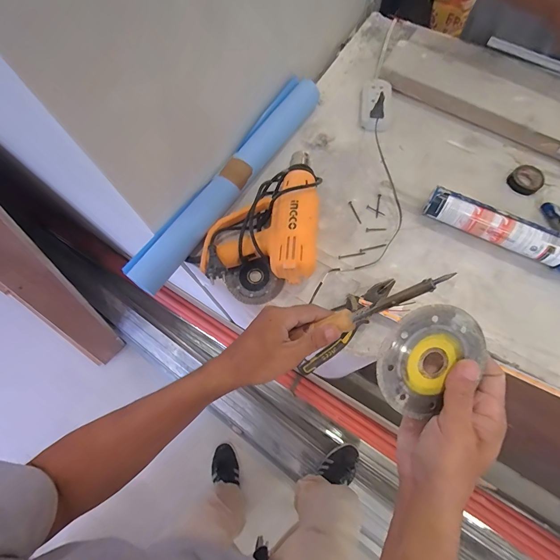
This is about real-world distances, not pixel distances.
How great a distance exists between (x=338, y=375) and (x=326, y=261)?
65.5 cm

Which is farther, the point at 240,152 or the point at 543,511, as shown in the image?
the point at 543,511

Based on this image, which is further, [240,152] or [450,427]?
[240,152]

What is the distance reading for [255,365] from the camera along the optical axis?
316mm

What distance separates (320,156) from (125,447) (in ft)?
1.89

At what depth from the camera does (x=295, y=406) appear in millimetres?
1185

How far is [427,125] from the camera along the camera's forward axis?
2.029 feet

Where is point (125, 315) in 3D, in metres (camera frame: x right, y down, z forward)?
(-0.623, 0.143, 1.256)

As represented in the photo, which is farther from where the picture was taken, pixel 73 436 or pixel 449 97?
pixel 449 97

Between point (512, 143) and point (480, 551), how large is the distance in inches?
51.28

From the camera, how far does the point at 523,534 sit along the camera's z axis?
3.328ft

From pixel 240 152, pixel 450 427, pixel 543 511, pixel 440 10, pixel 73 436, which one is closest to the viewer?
pixel 450 427

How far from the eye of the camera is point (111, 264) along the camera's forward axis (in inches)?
66.39

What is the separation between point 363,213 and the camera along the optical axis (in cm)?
56.8

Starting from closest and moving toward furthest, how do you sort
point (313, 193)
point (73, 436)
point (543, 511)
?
1. point (73, 436)
2. point (313, 193)
3. point (543, 511)

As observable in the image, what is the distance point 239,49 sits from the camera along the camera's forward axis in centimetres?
46.8

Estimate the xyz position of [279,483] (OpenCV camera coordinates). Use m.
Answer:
(-0.001, 0.724, 1.108)

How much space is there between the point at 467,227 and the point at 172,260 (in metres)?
0.49

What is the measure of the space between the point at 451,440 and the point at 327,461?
95.9 cm

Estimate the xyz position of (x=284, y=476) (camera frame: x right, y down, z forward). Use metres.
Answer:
(0.015, 0.705, 1.121)

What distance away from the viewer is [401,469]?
278 mm

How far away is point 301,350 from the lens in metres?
0.32

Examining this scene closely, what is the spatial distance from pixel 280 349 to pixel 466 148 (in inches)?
21.86
